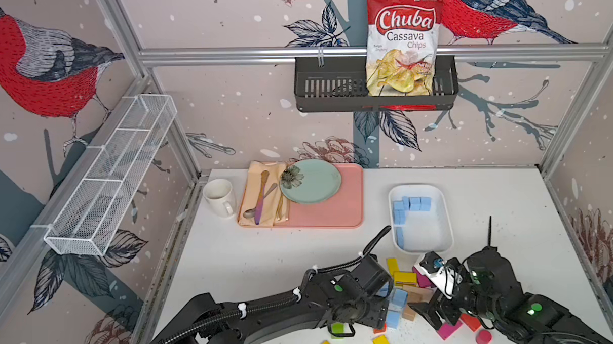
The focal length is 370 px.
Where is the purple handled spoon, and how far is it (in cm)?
(265, 174), 121.1 cm
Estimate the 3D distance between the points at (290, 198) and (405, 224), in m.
0.355
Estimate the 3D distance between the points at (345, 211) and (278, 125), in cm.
33.8
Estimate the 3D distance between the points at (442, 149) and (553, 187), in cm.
40.0
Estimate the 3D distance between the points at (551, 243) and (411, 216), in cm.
40.0
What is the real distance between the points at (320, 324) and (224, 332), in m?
0.169
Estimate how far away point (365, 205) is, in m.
1.127
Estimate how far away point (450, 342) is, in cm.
86.6
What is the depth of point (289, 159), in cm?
123.9
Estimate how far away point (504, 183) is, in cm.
120.2
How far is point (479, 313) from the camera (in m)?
0.659
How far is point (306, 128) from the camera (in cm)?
114.1
